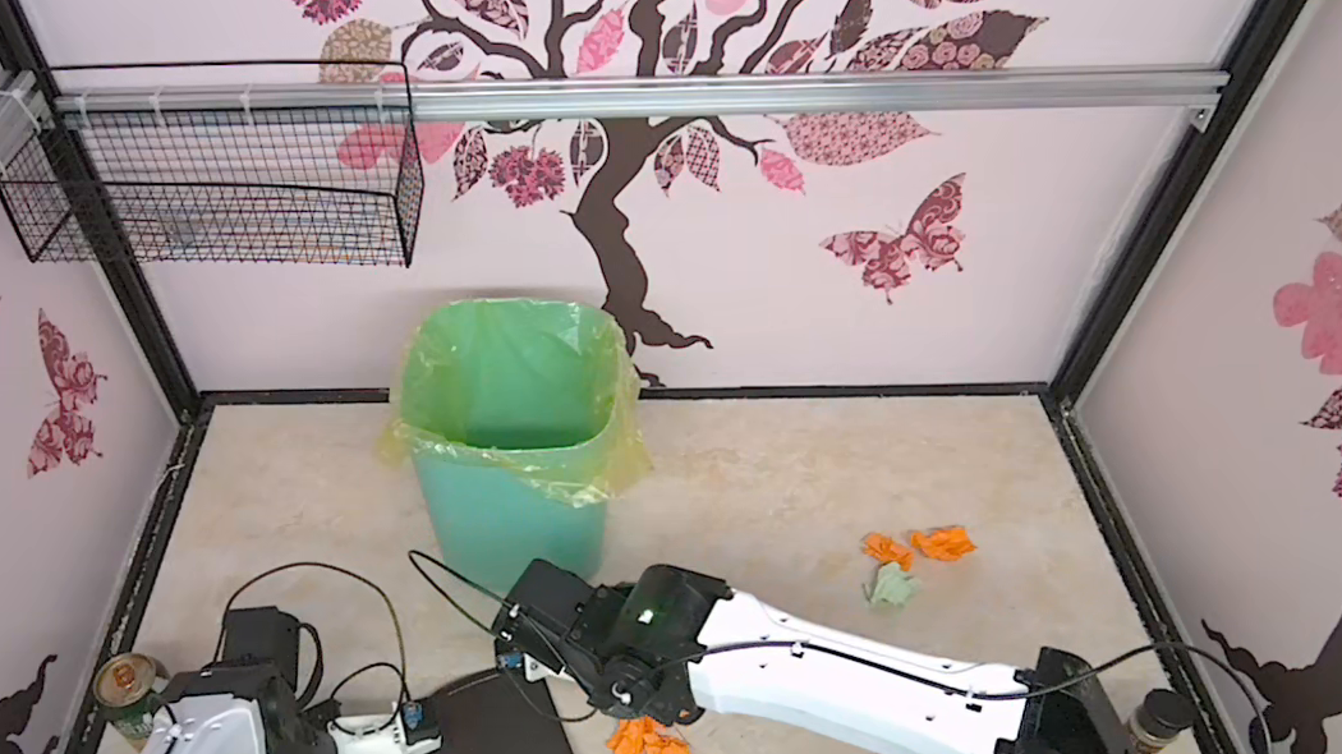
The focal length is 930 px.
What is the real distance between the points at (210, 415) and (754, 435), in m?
0.709
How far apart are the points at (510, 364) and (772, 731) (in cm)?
47.8
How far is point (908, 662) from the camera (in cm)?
51.0
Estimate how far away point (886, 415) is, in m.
1.220
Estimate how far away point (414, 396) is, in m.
0.883
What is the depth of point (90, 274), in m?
1.058
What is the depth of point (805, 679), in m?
0.522
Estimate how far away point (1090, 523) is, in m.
1.098
